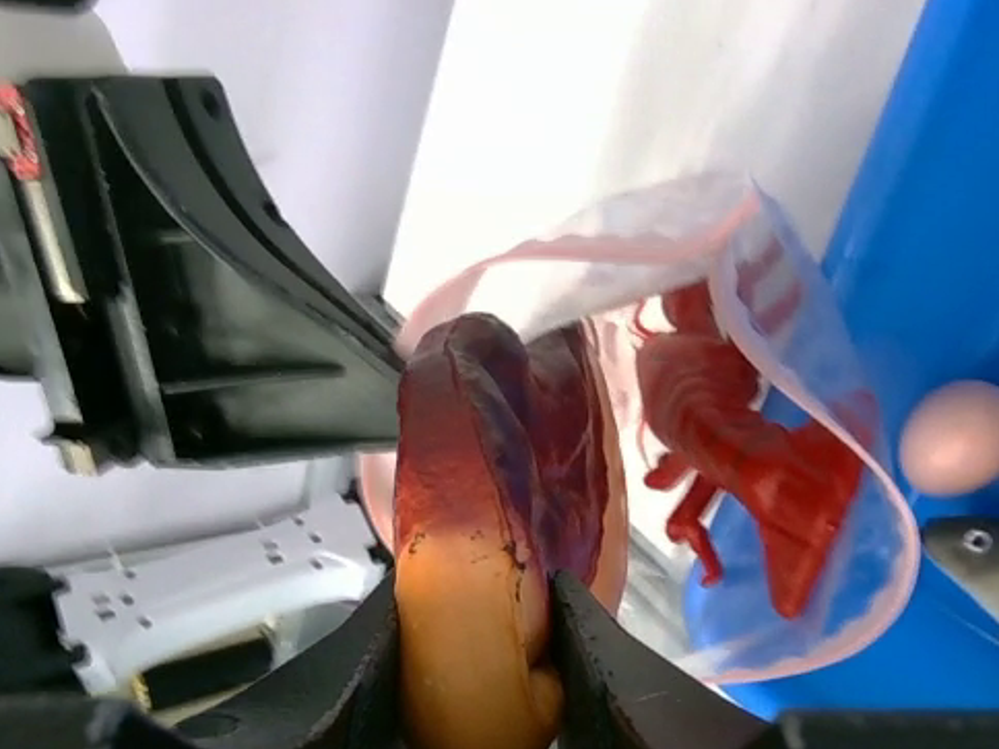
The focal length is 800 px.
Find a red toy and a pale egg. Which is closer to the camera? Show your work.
Red toy: at (748, 444), depth ≈ 26.4 cm
Pale egg: at (960, 436), depth ≈ 35.6 cm
Comparison: 26.4 < 35.6
Closer: red toy
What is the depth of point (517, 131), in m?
0.607
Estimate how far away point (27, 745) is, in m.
0.031
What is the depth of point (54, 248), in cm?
18.9
